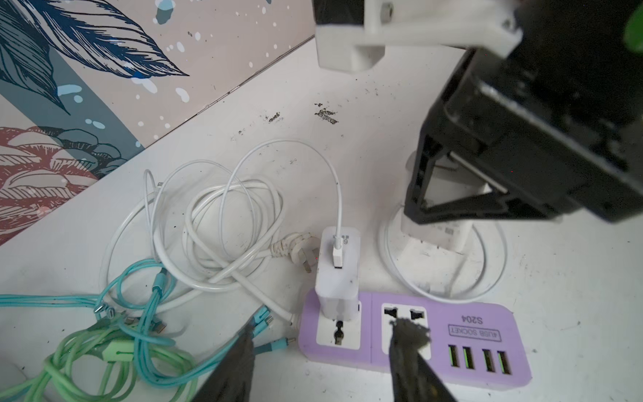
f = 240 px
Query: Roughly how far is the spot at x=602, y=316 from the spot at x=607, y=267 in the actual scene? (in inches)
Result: It comes to 1.8in.
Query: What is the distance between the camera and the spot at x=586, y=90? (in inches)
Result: It's 3.1in away.
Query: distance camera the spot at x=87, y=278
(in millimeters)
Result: 288mm, roughly.
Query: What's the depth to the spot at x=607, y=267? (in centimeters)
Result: It's roughly 21.9cm from the lens.
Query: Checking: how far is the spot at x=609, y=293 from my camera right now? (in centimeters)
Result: I'd estimate 20.8cm.
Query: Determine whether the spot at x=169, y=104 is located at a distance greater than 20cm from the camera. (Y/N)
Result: Y
